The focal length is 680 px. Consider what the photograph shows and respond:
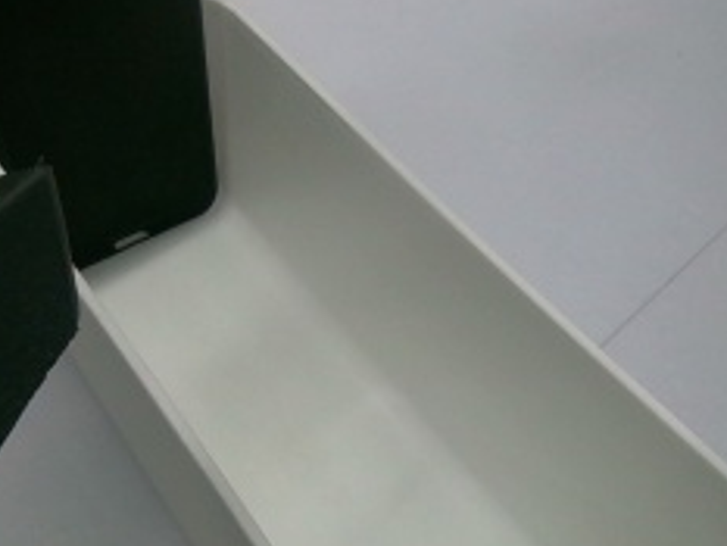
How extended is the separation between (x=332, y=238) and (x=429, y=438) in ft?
0.260

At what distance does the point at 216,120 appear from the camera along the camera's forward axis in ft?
0.887

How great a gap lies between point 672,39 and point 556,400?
356mm

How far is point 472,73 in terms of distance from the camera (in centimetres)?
38.8

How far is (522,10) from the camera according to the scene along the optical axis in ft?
1.439

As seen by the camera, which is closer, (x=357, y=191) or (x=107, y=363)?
(x=107, y=363)

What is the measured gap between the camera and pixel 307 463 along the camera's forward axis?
23.4cm

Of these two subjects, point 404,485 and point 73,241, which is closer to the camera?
point 404,485

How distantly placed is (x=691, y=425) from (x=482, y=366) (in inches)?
4.62

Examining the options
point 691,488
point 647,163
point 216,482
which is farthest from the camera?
point 647,163

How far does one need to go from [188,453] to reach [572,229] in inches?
9.34

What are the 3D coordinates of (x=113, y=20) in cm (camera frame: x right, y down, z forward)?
(-7.9, -8.1, 21.3)

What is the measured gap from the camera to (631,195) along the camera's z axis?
13.70 inches

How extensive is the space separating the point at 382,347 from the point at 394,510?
2.24 inches

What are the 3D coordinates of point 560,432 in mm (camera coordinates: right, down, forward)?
(56, 45, 195)

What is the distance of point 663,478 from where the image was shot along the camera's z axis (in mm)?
170

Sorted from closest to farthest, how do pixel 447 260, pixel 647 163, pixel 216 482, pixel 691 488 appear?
1. pixel 216 482
2. pixel 691 488
3. pixel 447 260
4. pixel 647 163

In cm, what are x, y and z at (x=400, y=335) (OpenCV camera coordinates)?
(1.3, 2.2, 23.9)

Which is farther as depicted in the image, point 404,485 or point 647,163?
point 647,163

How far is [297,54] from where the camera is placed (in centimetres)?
37.3

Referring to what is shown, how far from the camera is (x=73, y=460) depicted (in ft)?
0.734

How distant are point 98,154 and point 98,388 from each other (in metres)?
0.082

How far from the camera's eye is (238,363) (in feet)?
0.828
